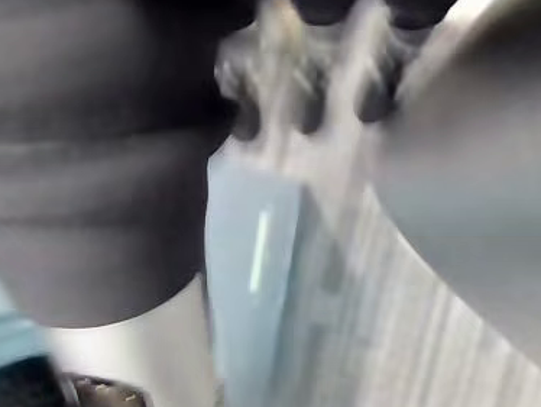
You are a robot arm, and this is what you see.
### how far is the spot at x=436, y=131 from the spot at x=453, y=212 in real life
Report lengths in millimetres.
Around 22 millimetres, point to point.

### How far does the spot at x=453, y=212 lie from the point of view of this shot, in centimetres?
Roughly 9.1 centimetres.

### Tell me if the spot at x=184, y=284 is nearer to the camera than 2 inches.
Nope

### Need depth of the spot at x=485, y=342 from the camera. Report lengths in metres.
Estimated at 0.570 metres.

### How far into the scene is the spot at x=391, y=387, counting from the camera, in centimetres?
62.3 centimetres or so.

